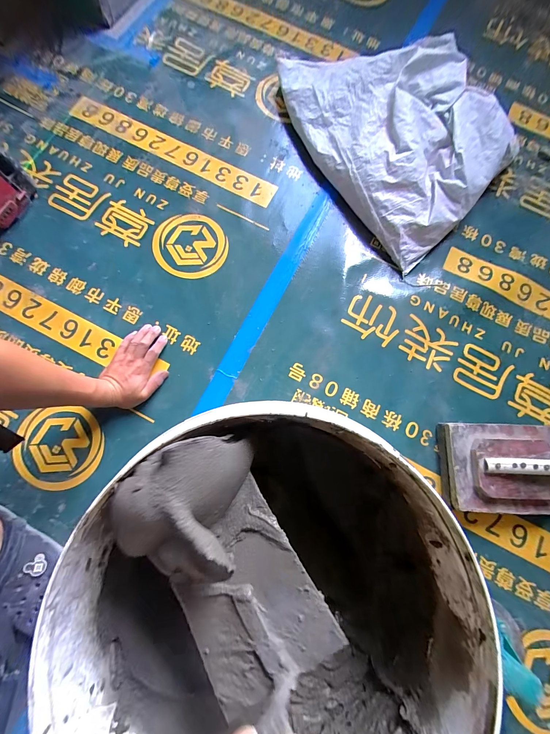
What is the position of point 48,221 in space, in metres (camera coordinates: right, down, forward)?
(-0.506, -0.324, 0.639)

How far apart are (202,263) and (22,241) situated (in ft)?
1.29

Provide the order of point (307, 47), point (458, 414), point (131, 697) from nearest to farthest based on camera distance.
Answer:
point (131, 697) → point (458, 414) → point (307, 47)

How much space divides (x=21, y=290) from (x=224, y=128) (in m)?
0.67

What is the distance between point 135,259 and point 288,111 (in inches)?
20.45

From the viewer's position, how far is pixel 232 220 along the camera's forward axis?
679 mm

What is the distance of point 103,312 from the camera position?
24.07 inches

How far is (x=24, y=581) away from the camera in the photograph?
461 mm

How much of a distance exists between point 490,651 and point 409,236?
2.189ft

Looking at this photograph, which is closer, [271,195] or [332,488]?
[332,488]

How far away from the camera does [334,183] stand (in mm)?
674

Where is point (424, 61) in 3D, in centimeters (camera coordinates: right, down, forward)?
(33.0, -67.3, 63.1)

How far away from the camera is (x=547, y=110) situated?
77.6 cm

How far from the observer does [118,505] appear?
19.4 cm

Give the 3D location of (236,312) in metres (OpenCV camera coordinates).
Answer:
(-0.083, -0.116, 0.612)

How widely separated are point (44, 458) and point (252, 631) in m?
0.55

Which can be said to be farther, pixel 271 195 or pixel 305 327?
pixel 271 195

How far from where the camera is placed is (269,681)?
19.2cm

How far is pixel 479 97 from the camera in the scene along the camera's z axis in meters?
0.63

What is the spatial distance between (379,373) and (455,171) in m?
0.47

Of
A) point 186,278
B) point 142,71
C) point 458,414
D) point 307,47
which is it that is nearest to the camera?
point 458,414

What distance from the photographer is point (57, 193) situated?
0.65 meters

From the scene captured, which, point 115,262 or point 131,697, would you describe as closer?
point 131,697
